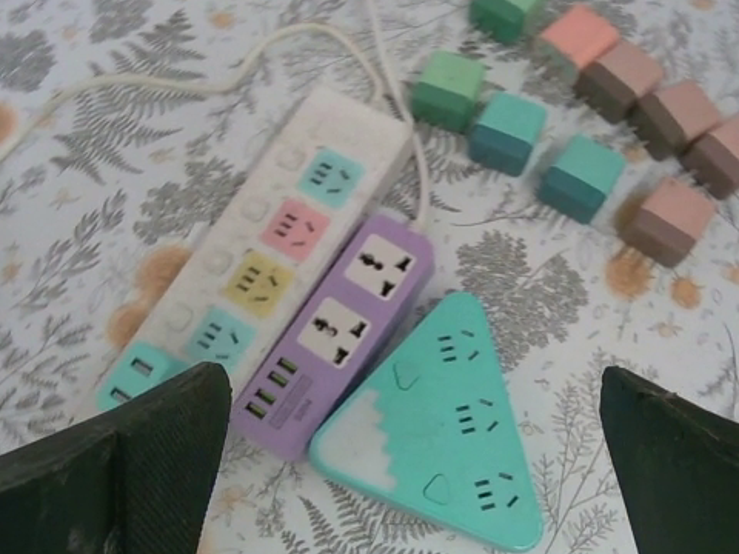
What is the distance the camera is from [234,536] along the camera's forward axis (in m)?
0.359

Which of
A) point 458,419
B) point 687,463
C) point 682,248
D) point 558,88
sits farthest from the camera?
point 558,88

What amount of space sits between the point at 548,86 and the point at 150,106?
0.977 ft

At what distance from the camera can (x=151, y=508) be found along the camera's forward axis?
108 mm

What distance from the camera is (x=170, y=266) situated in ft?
1.384

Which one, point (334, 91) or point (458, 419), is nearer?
point (458, 419)

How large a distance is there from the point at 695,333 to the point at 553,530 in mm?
154

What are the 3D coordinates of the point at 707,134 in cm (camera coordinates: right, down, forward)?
(22.4, -9.5, 38.8)

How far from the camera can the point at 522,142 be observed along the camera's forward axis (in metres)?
0.398

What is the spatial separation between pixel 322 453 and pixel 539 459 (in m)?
0.134

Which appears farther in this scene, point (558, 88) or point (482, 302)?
point (558, 88)

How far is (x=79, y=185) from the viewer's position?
1.477 feet

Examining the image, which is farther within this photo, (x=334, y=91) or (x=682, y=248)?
(x=334, y=91)

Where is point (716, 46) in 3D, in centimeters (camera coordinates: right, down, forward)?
(26.0, -17.2, 43.9)

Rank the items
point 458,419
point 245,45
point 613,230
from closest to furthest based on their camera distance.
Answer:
point 458,419
point 613,230
point 245,45

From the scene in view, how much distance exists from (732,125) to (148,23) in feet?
1.442

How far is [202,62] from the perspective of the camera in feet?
1.563

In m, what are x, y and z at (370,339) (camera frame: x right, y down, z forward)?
(0.001, 0.037, 0.359)

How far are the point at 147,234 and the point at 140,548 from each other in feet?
1.169

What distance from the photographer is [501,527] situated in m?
0.315

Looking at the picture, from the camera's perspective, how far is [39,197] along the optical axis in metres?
0.450

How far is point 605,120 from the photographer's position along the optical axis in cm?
42.7

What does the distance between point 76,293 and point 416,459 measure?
26.1 cm
